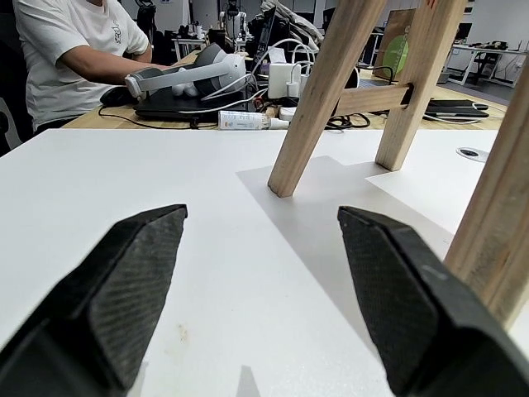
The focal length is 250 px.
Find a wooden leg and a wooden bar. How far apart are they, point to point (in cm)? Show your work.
Wooden leg: at (355, 16), depth ≈ 19.7 cm
Wooden bar: at (375, 98), depth ≈ 28.3 cm
Gap in the image plane ≈ 6.1 cm
Depth gap = 28.3 - 19.7 = 8.6 cm
Straight-line distance = √(gap in the image plane² + depth gap²) = √(6.1² + 8.6²) = 10.5 cm
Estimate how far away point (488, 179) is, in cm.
13.7
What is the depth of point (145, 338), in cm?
7.1
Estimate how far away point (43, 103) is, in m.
0.86
